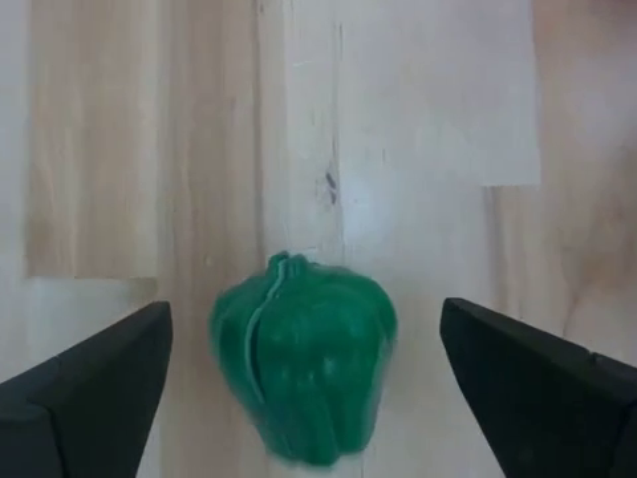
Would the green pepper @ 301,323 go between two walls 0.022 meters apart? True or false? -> false
